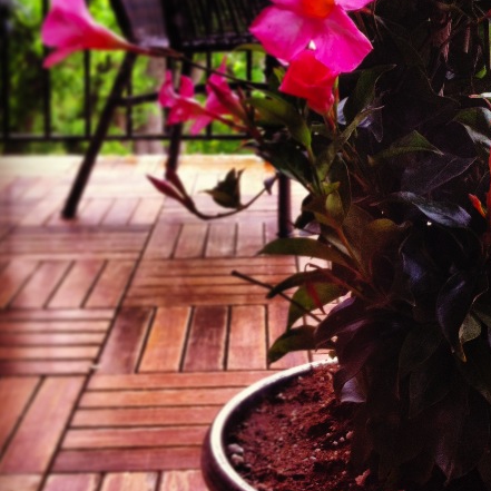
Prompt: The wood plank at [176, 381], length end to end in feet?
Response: 0.8 ft

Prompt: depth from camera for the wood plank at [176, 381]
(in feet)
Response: 5.9 ft

